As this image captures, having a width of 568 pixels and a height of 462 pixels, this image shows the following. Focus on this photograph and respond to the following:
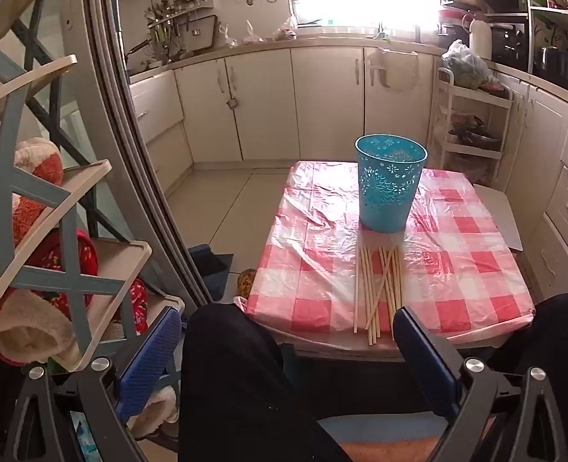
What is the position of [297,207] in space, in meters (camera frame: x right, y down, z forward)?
(0.030, -0.052, 0.572)

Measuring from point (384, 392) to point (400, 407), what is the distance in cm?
7.1

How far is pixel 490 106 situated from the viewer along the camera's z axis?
0.964 metres

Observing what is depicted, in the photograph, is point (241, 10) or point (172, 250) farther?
point (241, 10)

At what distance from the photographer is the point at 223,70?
124.6 cm

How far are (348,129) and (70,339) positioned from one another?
1.463 m

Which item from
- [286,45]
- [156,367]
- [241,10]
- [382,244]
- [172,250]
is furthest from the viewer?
[241,10]

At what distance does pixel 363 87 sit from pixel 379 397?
1345 mm

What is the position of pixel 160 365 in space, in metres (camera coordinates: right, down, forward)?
(-0.050, 0.054, 0.087)

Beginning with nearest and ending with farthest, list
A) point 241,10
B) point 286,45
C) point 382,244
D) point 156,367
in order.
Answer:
point 156,367, point 382,244, point 286,45, point 241,10

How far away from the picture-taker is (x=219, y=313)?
14.21 inches

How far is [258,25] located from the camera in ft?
4.687

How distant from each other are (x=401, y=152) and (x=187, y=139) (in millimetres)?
1488

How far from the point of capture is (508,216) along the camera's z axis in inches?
27.75

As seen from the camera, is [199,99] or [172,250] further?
[199,99]

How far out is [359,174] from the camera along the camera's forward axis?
1.508 ft

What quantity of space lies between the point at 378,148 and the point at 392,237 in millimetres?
180

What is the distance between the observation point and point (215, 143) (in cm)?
157.9

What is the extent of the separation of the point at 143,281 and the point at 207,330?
0.862 ft

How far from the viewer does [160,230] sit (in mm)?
522

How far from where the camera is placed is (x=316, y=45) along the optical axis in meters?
1.080

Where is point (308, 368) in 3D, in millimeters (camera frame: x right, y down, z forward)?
(71, 401, 689)

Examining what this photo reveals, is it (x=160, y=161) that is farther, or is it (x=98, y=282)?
(x=160, y=161)
